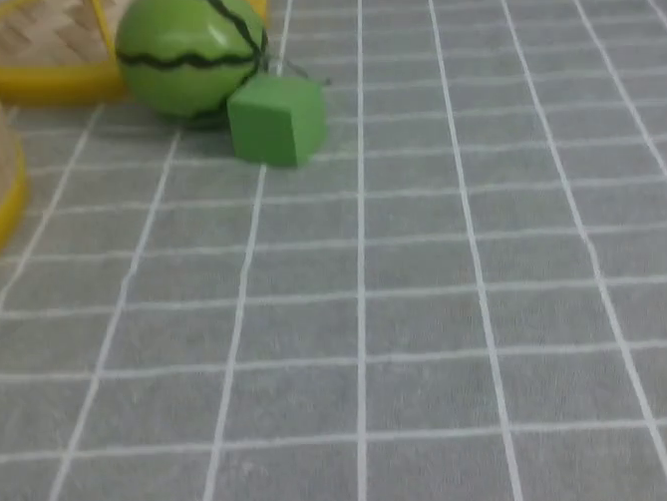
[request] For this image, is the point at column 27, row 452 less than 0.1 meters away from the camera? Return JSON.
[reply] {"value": false}
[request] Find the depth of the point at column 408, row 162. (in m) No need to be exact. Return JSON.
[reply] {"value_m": 0.45}
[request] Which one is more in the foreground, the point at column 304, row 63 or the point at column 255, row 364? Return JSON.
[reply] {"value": "point at column 255, row 364"}
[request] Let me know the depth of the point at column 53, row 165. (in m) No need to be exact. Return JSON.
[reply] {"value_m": 0.47}
